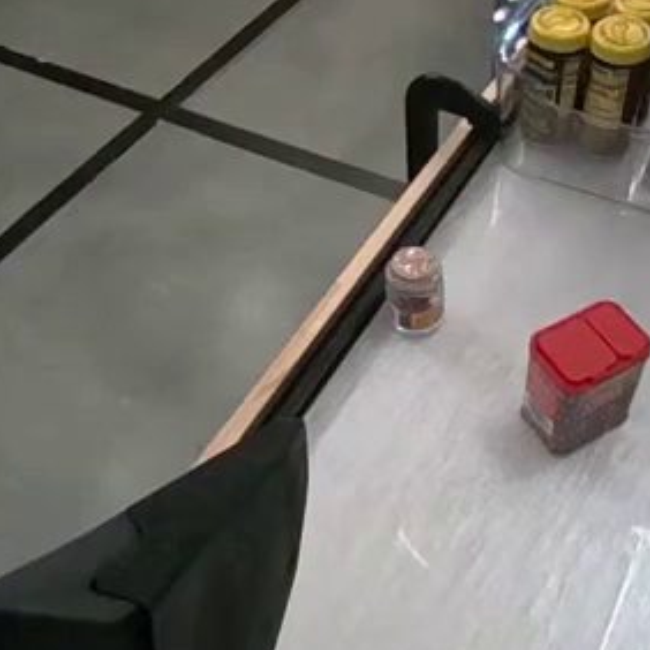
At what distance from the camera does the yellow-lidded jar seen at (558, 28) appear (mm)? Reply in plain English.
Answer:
In this image, the depth of the yellow-lidded jar seen at (558, 28) is roughly 595 mm.
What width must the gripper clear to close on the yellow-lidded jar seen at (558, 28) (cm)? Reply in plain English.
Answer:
The yellow-lidded jar seen at (558, 28) is approximately 5 cm in width.
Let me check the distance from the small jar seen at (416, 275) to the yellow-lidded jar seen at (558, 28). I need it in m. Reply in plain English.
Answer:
Measured in 3D, the distance from the small jar seen at (416, 275) to the yellow-lidded jar seen at (558, 28) is 0.25 m.
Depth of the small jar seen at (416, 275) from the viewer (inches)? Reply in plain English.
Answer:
From the lens, the small jar seen at (416, 275) is about 20 in away.
